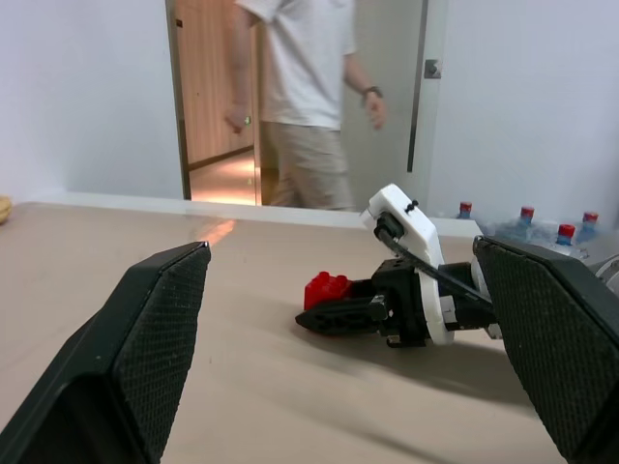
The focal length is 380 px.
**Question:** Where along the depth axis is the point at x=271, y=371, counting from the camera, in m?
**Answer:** 0.276 meters

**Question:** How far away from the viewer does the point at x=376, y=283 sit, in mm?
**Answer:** 283 millimeters

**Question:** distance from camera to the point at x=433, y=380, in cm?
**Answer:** 26.8 centimeters

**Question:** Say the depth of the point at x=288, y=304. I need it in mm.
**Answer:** 371 millimeters

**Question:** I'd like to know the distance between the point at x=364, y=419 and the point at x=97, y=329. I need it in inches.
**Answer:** 8.3 inches

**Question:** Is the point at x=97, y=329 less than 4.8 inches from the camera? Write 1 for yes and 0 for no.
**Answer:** 1

